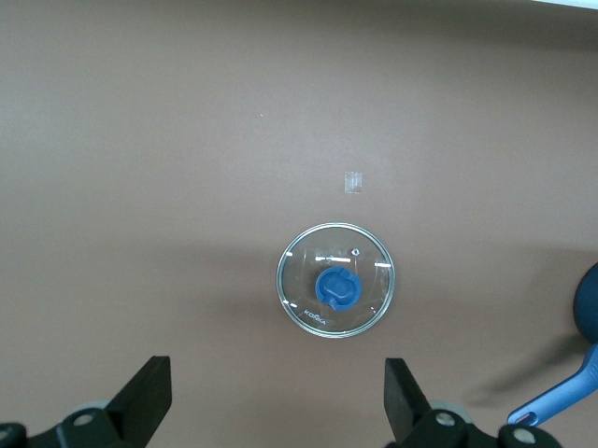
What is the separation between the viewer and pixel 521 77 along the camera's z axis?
1.653 ft

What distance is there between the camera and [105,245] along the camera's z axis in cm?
52.7

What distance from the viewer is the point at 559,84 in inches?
19.87

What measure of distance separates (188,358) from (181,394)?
0.06 m

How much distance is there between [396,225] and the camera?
524 mm

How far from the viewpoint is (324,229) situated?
523mm

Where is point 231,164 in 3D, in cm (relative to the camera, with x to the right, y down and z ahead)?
(-10.1, -9.0, 51.6)

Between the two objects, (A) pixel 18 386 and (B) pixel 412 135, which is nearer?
(B) pixel 412 135

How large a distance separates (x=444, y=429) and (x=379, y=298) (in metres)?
0.44

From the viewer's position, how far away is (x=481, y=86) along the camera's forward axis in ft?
1.66

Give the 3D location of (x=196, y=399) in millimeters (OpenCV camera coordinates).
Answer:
(-161, 264, 551)

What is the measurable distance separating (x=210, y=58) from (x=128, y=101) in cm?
13.1

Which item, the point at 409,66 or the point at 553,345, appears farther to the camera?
the point at 553,345

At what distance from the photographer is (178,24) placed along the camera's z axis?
0.50m

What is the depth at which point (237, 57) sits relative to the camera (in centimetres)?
50.1

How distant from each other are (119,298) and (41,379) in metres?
0.18

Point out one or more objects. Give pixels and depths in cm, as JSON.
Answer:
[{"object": "lid", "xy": [336, 291], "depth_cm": 47.7}]
